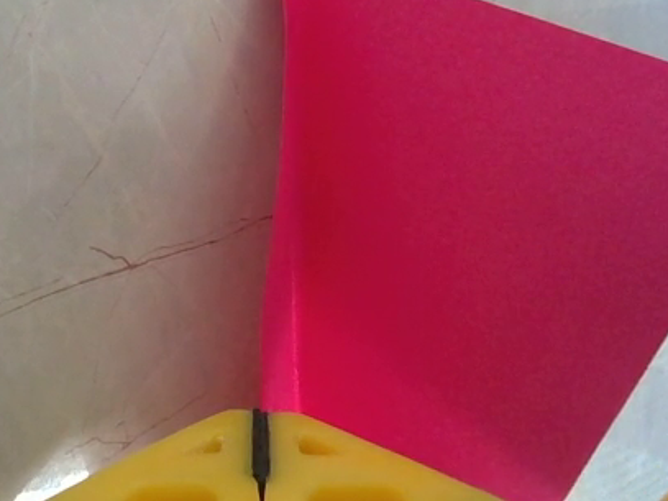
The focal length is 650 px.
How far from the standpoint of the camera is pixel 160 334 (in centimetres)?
10.6

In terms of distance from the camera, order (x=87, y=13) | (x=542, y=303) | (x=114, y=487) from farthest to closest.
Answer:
(x=542, y=303)
(x=87, y=13)
(x=114, y=487)

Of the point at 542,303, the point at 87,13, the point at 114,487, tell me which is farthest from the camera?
the point at 542,303

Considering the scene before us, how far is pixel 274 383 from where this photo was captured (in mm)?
123

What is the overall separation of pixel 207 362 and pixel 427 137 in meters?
0.055

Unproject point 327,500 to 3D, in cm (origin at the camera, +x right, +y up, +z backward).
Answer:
(-0.1, -2.7, -7.1)

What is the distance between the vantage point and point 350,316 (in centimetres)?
11.9

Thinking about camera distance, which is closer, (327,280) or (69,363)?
(69,363)

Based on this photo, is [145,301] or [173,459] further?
[145,301]

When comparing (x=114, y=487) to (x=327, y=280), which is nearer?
(x=114, y=487)

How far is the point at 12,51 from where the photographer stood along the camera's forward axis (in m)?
0.082

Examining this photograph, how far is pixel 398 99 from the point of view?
4.36 inches

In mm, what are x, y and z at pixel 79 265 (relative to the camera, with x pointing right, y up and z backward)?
(-38, -2, -94)

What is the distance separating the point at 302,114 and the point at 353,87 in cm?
1.1

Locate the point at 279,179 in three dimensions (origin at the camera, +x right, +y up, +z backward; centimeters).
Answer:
(-1.1, 1.4, -12.4)

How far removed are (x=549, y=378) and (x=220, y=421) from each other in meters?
0.058

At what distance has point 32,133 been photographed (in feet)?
0.282

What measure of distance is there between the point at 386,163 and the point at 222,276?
0.035 meters

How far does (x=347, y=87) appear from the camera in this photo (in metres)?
0.113

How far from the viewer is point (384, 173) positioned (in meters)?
0.113

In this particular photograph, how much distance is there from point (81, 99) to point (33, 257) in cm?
2.4

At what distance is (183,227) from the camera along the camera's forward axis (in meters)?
0.107

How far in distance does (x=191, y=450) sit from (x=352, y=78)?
2.66 inches
